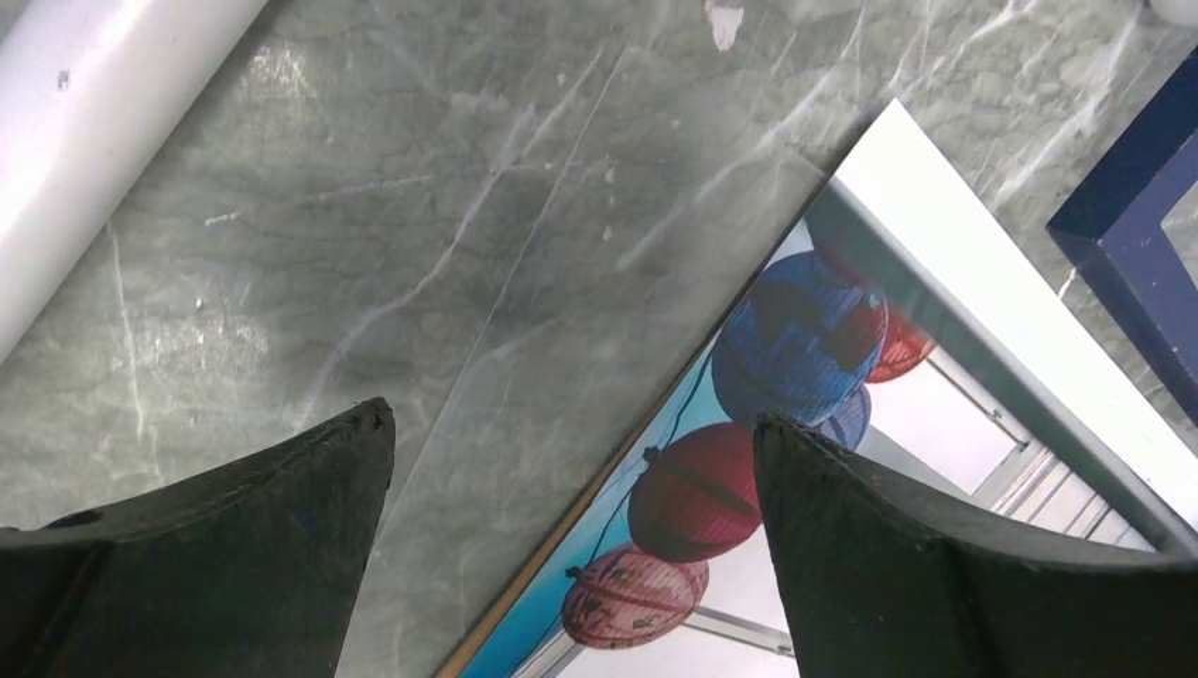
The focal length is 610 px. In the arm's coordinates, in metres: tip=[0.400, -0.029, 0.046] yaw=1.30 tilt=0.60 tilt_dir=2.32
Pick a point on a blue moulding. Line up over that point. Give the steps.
Blue moulding: pixel (1104, 226)
Going straight down, the gripper lands at: (539, 363)
Offset right in the image ≈ 0.197 m
Offset up in the image ≈ 0.032 m
Image right, in the arm's axes = (cos(yaw), sin(yaw)) = (cos(1.30), sin(1.30)) = (0.267, 0.964)
Image up, in the arm's axes = (-sin(yaw), cos(yaw)) = (-0.964, 0.267)
Move = offset right × image right + offset up × image up = 0.197 × (0.267, 0.964) + 0.032 × (-0.964, 0.267) = (0.022, 0.198) m
New position = tip + move = (0.400, -0.029) + (0.022, 0.198) = (0.422, 0.169) m
Distance to move = √(0.022² + 0.198²) = 0.199 m
Lined up already (within 0.02 m)? 0.199 ≥ 0.02, so no
